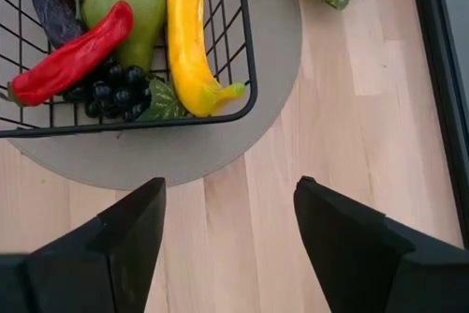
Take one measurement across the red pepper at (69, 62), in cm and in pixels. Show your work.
Physical span ≈ 12.8 cm
Edge pixels: (16, 102), (132, 16)
Span in pixels = √((132 − 16)² + (102 − 16)²) = 144 px
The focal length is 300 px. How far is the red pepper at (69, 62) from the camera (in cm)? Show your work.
Distance from the camera = focal length × physical span / span in pixels = 300 × 12.8 / 144 = 26.7 cm
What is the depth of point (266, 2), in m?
0.368
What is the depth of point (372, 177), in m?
0.353
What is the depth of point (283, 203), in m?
0.333
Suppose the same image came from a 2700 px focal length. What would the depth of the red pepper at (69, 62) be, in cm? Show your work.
Distance from the camera = focal length × physical span / span in pixels = 2700 × 12.8 / 144 = 240.0 cm
